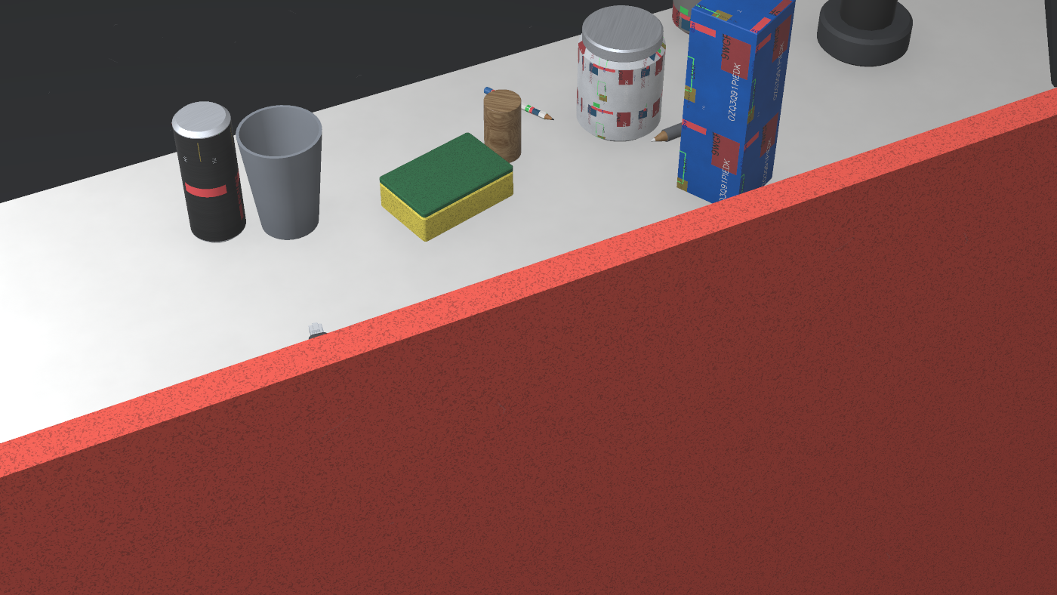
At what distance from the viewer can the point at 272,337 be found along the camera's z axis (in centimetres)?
152.2

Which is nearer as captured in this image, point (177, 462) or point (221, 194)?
point (177, 462)

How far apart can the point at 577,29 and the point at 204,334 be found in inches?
72.97

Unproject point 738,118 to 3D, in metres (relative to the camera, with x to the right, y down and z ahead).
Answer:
(0.194, -0.166, 1.571)

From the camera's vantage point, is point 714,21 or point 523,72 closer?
point 714,21

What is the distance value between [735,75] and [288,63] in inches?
69.58

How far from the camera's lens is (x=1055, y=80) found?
5.011ft

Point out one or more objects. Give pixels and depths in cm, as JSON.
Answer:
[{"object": "box", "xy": [733, 95], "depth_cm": 155.8}, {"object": "cylinder", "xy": [503, 123], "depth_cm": 166.5}]

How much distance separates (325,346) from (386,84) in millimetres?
2358

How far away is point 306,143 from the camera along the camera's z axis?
160.4 centimetres

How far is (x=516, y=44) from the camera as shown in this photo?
3.217m

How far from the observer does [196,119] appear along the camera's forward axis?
5.032ft

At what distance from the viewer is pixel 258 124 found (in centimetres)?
158.9

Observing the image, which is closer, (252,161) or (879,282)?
(879,282)

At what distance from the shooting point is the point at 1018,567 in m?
1.296

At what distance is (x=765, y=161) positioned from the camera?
165.1cm

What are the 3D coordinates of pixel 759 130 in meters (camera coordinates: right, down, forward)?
(0.218, -0.158, 1.601)

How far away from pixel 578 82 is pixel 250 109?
1473 mm
